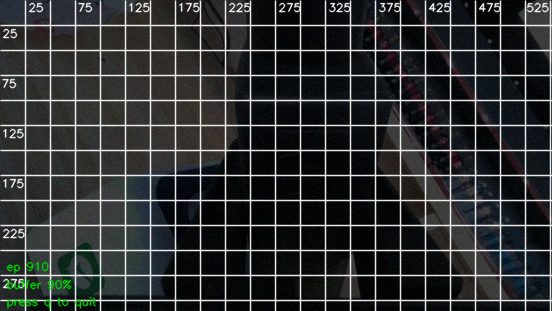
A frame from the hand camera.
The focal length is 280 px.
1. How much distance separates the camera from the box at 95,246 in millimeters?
104mm or so.
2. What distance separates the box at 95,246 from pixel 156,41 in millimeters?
271mm
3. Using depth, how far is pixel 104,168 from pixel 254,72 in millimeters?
Straight line: 145mm.
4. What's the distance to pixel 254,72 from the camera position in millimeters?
I'd say 65mm.
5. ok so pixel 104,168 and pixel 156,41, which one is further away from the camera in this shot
Pixel 156,41 is further.
